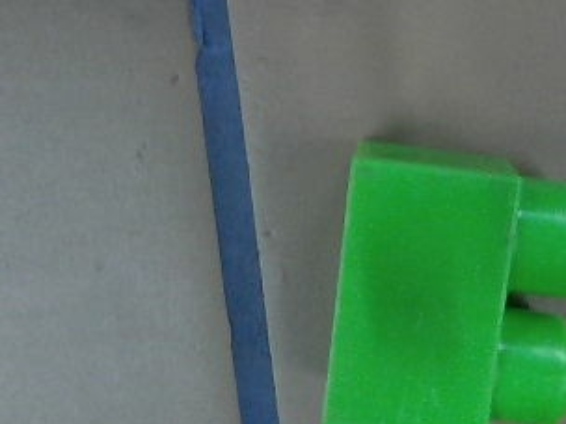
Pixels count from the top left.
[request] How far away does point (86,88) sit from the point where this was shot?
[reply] 22.6 cm.
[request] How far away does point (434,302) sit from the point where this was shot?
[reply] 19.1 cm.
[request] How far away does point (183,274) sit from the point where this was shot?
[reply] 23.2 cm.
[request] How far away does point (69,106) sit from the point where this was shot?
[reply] 22.7 cm.
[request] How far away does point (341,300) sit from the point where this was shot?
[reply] 19.4 cm.
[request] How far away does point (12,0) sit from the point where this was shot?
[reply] 22.4 cm.
